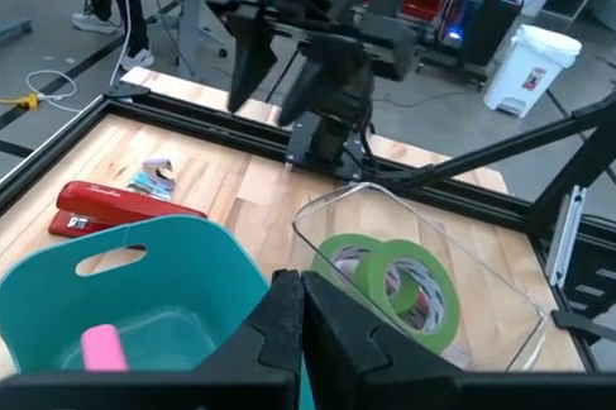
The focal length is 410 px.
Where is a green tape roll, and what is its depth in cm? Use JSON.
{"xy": [423, 273], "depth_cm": 45.0}
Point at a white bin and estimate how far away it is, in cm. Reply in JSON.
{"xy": [544, 51], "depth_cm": 304.8}
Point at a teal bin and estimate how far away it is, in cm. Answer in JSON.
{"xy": [178, 298], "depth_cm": 41.2}
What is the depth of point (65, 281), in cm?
33.6
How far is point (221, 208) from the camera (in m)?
0.567
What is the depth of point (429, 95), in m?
3.323
